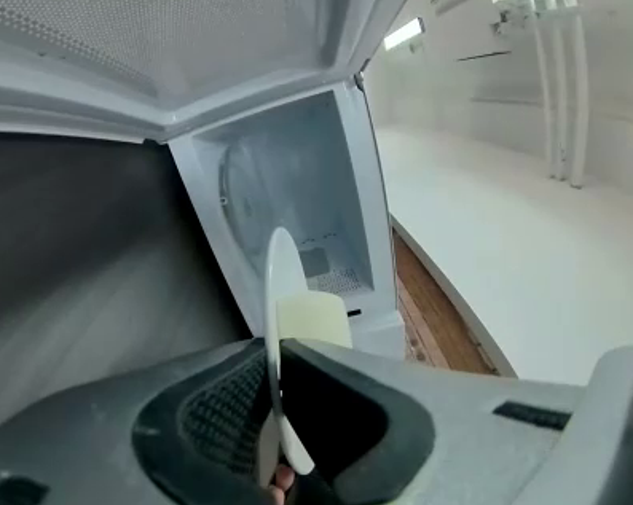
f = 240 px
Range to the spot at pixel (276,102) in centimeters? Roughly is fine. Say it as you would aloud.
Twenty-three centimetres.
What's the straight distance from the spot at pixel (217,276) over to the spot at pixel (342,51) in centimeters? Roughly is fine. Say it as you would aloud.
Thirty-two centimetres.
Say whether the spot at pixel (483,343) sits closer to the lens than the spot at pixel (335,277) does.
No.
Which is at less depth: the spot at pixel (342,51) or the spot at pixel (437,190)?
The spot at pixel (342,51).
Need the farther of the spot at pixel (217,276) and the spot at pixel (480,198) from the camera.
The spot at pixel (480,198).
How far is the spot at pixel (276,102) to the spot at pixel (480,198) in centimeters? Roughly is fine. Say it as you would aloud.
One hundred seventy-two centimetres.
